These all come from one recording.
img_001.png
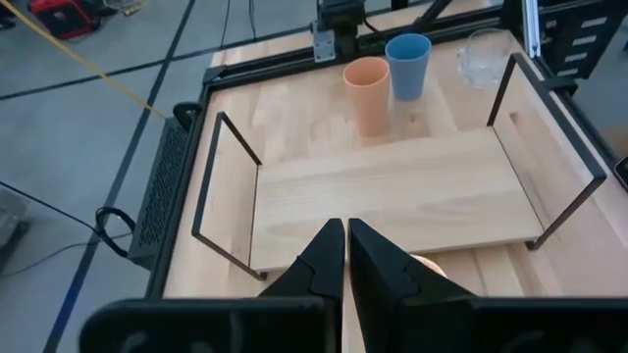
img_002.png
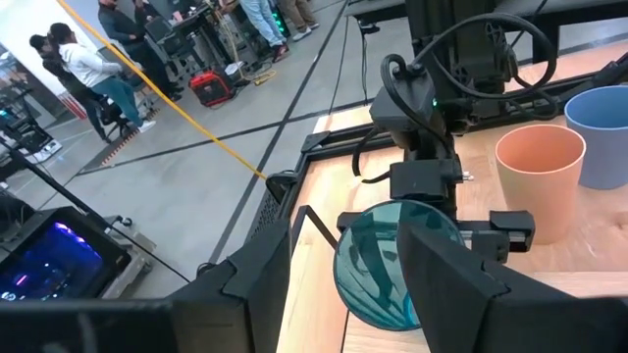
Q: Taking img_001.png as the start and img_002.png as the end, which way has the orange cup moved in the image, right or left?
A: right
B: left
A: A
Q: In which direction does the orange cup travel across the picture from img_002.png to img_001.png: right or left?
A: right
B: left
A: B
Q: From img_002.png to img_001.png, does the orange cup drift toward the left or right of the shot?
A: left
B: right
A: A
